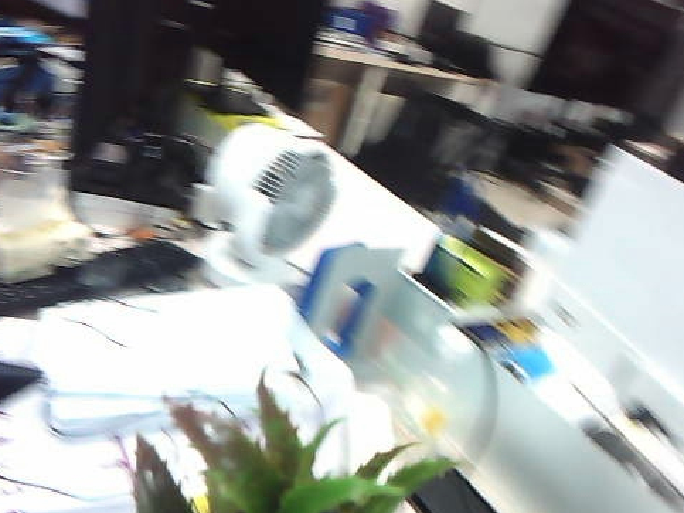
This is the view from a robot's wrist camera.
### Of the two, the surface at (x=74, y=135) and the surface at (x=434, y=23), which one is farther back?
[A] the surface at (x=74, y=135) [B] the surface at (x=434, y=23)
B

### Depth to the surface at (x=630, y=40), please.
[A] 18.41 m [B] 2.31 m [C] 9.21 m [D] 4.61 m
D

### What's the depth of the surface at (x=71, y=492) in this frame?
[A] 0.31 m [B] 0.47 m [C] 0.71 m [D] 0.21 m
C

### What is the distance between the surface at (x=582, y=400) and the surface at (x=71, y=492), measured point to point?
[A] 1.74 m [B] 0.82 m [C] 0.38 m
B

